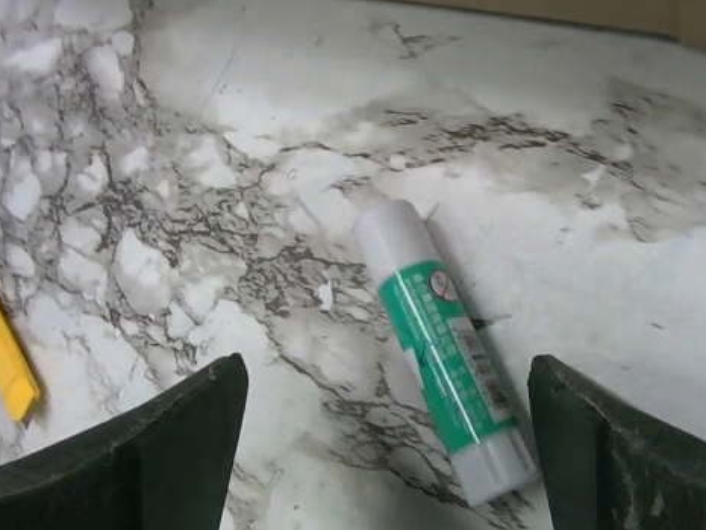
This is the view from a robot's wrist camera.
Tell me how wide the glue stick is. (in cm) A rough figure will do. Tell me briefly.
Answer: Best guess: 2 cm.
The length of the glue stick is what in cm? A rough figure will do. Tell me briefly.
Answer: It's 8 cm long.
